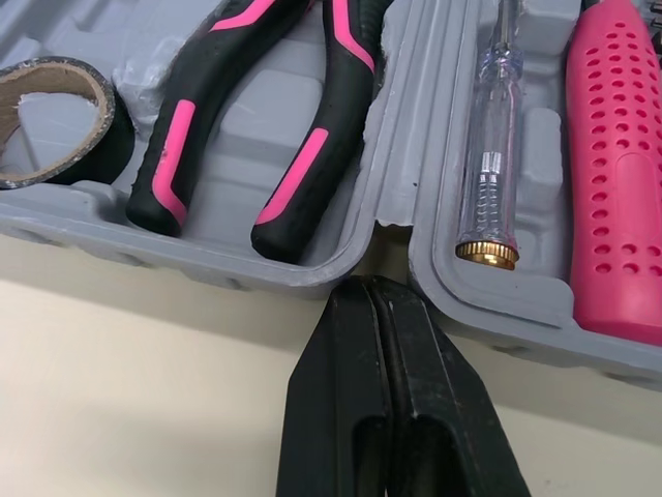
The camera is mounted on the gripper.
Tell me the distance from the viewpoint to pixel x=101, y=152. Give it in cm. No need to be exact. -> ~10 cm
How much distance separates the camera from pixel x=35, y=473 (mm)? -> ~83 mm
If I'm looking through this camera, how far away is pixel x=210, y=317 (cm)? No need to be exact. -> ~9 cm
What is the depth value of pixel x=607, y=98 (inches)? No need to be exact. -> ~4 in
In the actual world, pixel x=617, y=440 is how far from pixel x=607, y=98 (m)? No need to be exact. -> ~0.08 m
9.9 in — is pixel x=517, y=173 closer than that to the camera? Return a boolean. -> true
